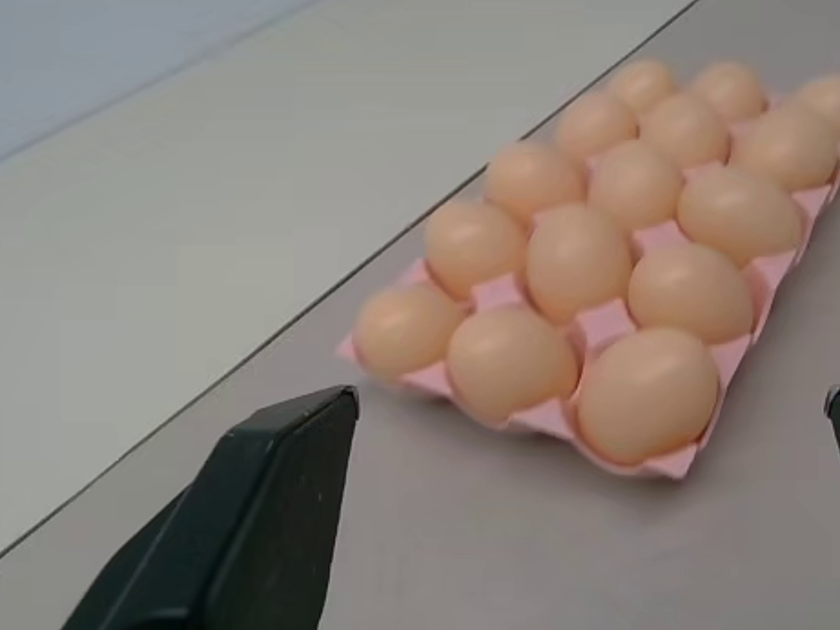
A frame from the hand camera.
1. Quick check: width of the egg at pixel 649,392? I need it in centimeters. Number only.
4.5
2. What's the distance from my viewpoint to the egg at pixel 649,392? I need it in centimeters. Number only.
21.2
